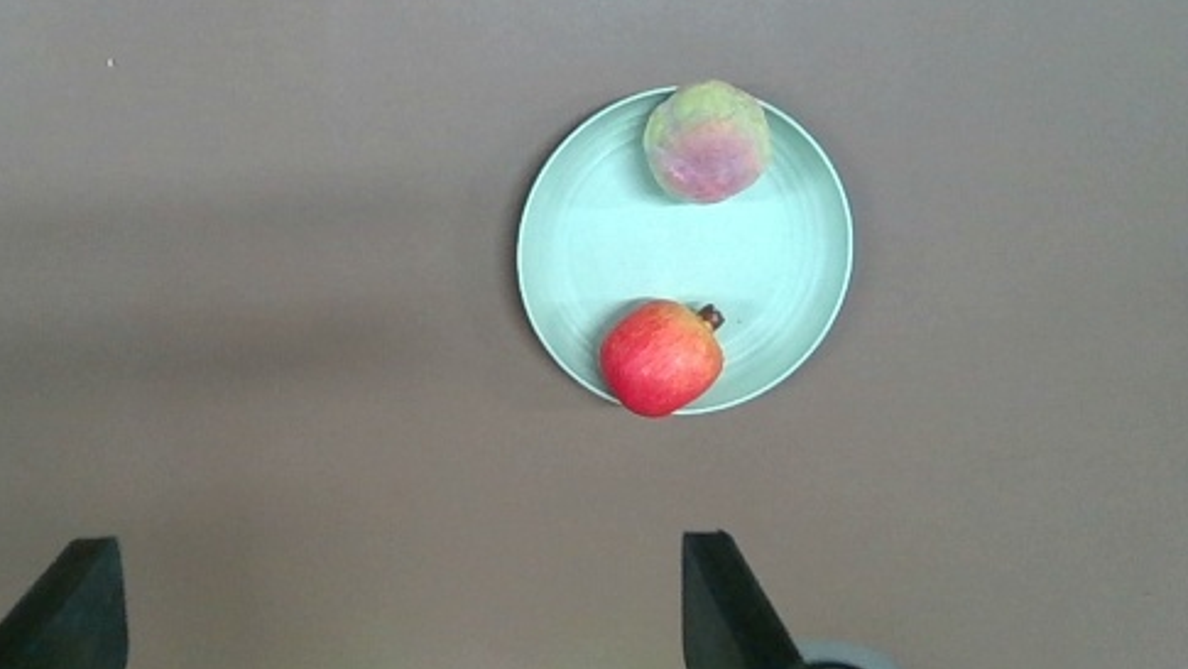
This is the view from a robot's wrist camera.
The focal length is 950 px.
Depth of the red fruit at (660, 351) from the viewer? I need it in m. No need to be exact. 0.61m, roughly.
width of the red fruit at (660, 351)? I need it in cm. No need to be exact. Something like 8cm.
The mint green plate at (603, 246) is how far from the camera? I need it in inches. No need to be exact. That's 25in.
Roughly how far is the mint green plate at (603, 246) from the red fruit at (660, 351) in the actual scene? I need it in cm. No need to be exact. About 8cm.
